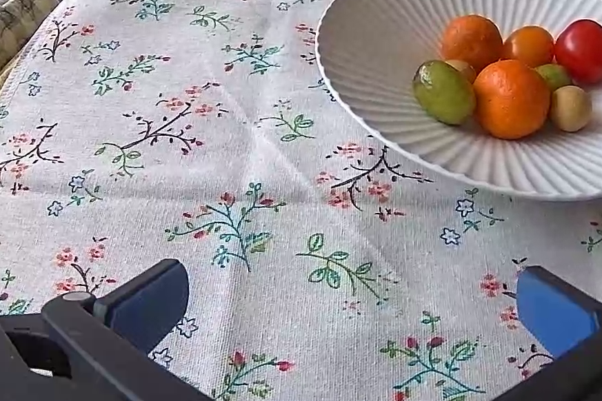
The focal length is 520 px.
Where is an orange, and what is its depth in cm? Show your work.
Position in the image: (512, 96)
Endpoints: (509, 60), (515, 138)
Apparent size = sqrt((515 - 509)**2 + (138 - 60)**2) = 78 px
Physical size ~ 4.0 cm
Distance from the camera = focal length * physical size / apparent size = 520 * 4.0 / 78 = 26.7 cm
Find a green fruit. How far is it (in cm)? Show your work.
Position in the image: (443, 92)
Endpoints: (417, 72), (471, 113)
Apparent size = sqrt((471 - 417)**2 + (113 - 72)**2) = 68 px
Physical size ~ 3.4 cm
Distance from the camera = focal length * physical size / apparent size = 520 * 3.4 / 68 = 26.0 cm
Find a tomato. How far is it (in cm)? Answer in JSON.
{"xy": [585, 49], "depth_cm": 27.4}
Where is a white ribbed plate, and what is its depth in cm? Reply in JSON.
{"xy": [382, 27], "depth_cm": 30.6}
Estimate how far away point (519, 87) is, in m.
0.250
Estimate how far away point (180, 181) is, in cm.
25.0
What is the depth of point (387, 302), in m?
0.212
